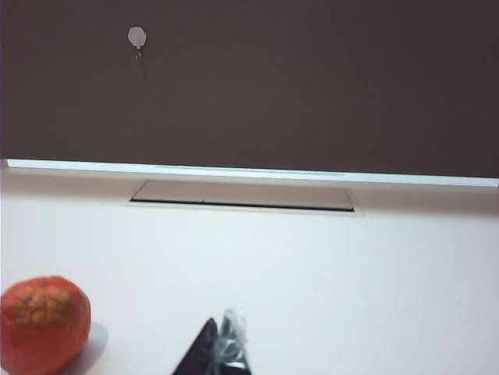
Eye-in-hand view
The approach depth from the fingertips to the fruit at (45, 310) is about 11.2 centimeters.
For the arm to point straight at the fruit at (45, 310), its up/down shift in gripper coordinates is 13.5 centimeters down.
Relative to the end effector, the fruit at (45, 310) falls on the left.
